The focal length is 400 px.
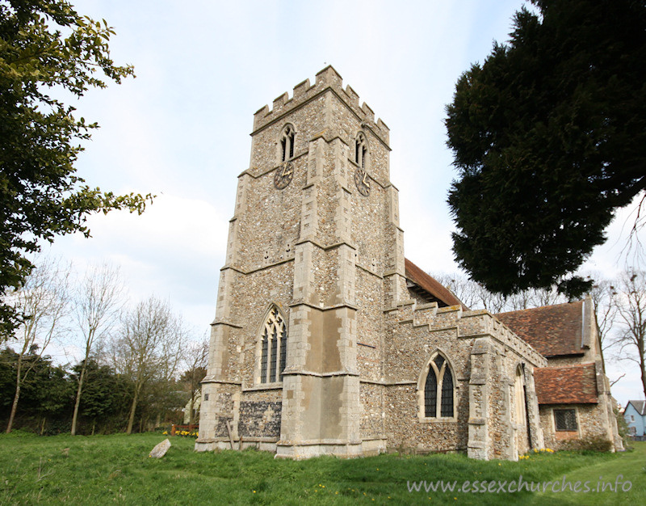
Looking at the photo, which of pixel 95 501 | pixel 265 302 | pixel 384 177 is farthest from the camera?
pixel 384 177

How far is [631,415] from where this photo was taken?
6588 centimetres

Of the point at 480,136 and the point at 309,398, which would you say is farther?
the point at 309,398

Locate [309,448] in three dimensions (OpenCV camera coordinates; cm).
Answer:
(-45, 657, 1340)

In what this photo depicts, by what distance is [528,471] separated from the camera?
10.5m

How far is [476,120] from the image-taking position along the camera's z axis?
7.32 m

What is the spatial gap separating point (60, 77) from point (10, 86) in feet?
2.11

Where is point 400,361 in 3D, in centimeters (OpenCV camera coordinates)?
(319, 449, 1644)

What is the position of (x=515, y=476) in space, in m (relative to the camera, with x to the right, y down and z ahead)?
(4.74, 5.50, 9.80)

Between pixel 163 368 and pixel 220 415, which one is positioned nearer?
pixel 220 415

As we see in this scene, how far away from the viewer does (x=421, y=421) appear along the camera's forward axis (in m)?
15.1

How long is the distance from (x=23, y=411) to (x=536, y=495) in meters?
27.2

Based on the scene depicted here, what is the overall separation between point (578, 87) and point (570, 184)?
55.8 inches

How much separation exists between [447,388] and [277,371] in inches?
254

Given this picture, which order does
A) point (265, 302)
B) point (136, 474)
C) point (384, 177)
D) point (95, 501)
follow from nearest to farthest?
point (95, 501)
point (136, 474)
point (265, 302)
point (384, 177)

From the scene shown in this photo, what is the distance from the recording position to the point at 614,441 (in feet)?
58.4

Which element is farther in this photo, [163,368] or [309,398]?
[163,368]

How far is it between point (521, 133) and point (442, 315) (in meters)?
10.2

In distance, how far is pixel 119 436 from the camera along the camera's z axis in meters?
24.4

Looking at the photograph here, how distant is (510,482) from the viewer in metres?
9.20

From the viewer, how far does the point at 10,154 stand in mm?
4754

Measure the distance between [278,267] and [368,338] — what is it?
479 cm

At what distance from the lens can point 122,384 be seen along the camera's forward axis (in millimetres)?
27000
